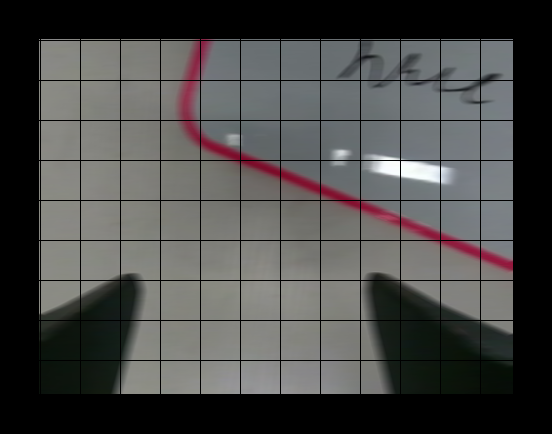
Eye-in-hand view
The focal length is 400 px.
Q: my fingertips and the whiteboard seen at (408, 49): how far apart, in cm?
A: Roughly 16.3 cm
